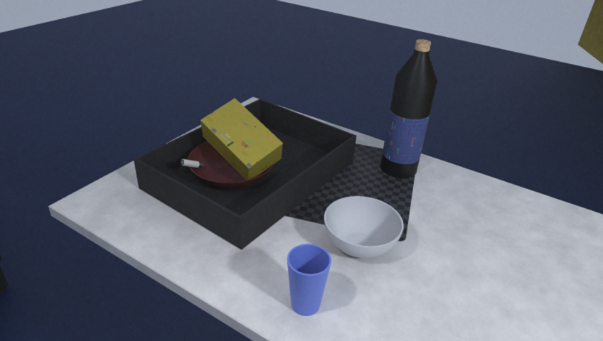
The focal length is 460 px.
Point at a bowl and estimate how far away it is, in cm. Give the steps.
Position in the image: (363, 226)
Edges: (326, 226), (402, 226)
Apparent span = 402 - 326 = 76 px
Physical span ~ 14.3 cm
Distance = focal length * physical span / apparent span = 460 * 14.3 / 76 = 86.6 cm
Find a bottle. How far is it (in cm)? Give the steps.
Position in the image: (409, 114)
Edges: (396, 177), (424, 40)
Apparent span = sqrt((424 - 396)**2 + (177 - 40)**2) = 140 px
Physical span ~ 31.3 cm
Distance = focal length * physical span / apparent span = 460 * 31.3 / 140 = 102.8 cm
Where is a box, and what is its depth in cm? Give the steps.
Position in the image: (242, 139)
Edges: (214, 111), (269, 166)
Apparent span = sqrt((269 - 214)**2 + (166 - 111)**2) = 78 px
Physical span ~ 17.0 cm
Distance = focal length * physical span / apparent span = 460 * 17.0 / 78 = 100.3 cm
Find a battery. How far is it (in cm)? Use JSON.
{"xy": [192, 163], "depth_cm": 98.5}
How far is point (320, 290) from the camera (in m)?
0.712
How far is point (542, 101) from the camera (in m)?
3.821
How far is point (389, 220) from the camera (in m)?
0.894
